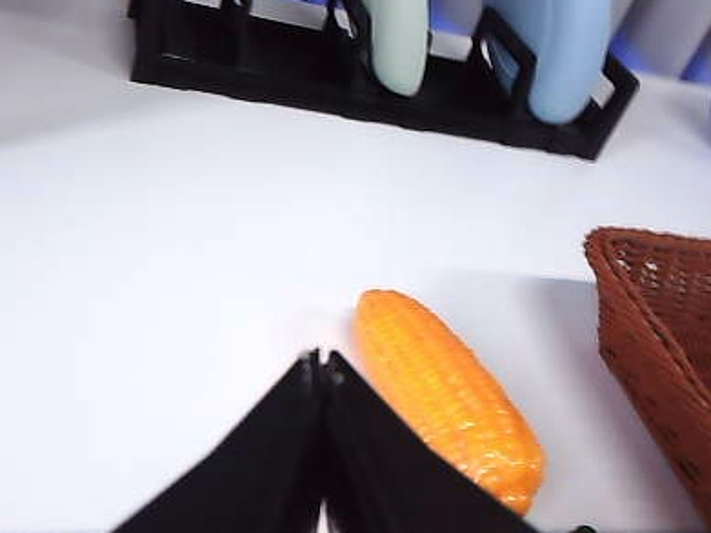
### Find the depth of point (x=450, y=95). A rough figure will do.
69 cm

### How far is point (x=664, y=160) from me, looking through this camera? A rough figure will do.
79 cm

### How far back from the lens is point (x=64, y=413)? A rough figure will do.
35 cm

### What distance is point (x=573, y=204) from the camera at? A rough figure will do.
66 cm

### i need the depth for point (x=622, y=470)
A rough figure will do.
44 cm

### hey which is further back, point (x=359, y=510) or point (x=106, y=302)
point (x=106, y=302)

### If you stretched a string from point (x=359, y=510) straight to point (x=664, y=160), how long would it be? A rough figure will do.
77 cm

